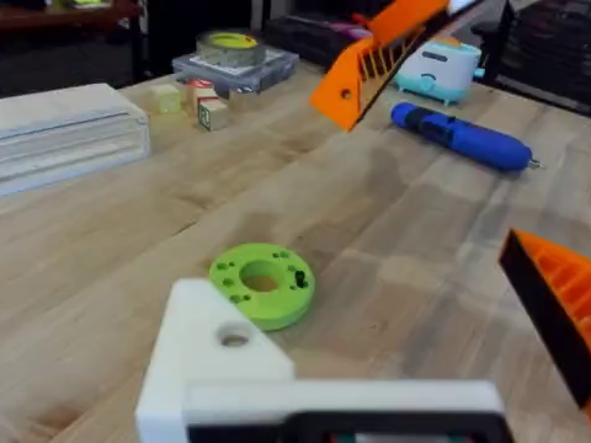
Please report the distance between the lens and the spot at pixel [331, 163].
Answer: 58 centimeters
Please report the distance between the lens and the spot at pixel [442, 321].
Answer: 38 centimeters
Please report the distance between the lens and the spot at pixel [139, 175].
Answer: 50 centimeters
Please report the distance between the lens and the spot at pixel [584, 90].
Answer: 152 centimeters
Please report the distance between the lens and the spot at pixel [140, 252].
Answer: 41 centimeters
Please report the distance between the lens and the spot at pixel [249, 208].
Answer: 48 centimeters
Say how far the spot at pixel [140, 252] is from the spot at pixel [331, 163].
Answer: 28 centimeters
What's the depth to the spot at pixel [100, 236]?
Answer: 42 centimeters
